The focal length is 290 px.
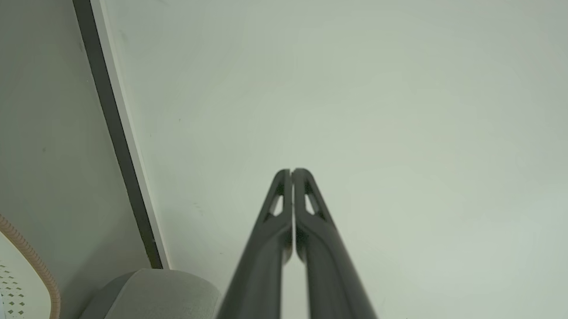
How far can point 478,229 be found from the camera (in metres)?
0.85

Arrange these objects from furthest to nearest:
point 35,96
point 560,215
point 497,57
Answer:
point 560,215
point 497,57
point 35,96

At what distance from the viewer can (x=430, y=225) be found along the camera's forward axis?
2.821 ft

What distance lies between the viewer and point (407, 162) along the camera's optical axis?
30.04 inches

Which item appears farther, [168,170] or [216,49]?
[168,170]

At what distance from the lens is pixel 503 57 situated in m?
0.62

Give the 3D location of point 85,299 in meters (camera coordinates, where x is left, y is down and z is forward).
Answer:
(0.486, 0.345, 0.690)

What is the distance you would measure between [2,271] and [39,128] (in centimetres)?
28.4

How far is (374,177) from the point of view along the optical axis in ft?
2.60

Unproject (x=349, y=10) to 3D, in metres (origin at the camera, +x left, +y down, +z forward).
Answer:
(-0.140, -0.319, 0.598)

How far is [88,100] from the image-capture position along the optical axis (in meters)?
0.68

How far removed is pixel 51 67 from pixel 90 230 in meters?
0.39

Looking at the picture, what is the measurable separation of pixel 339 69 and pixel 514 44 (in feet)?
1.27

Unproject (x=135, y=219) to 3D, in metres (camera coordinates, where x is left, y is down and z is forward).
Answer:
(0.470, 0.191, 0.906)

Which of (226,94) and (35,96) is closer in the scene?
(35,96)

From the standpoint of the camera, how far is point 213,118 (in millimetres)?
734

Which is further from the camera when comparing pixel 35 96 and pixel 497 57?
pixel 497 57

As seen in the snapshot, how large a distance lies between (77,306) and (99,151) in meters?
0.37

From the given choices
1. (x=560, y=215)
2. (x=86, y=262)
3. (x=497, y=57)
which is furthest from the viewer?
(x=560, y=215)

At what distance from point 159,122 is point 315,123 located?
0.41 metres

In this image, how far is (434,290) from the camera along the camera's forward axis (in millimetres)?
993

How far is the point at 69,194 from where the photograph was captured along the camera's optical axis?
0.63 metres

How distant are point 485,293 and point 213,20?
1225 millimetres
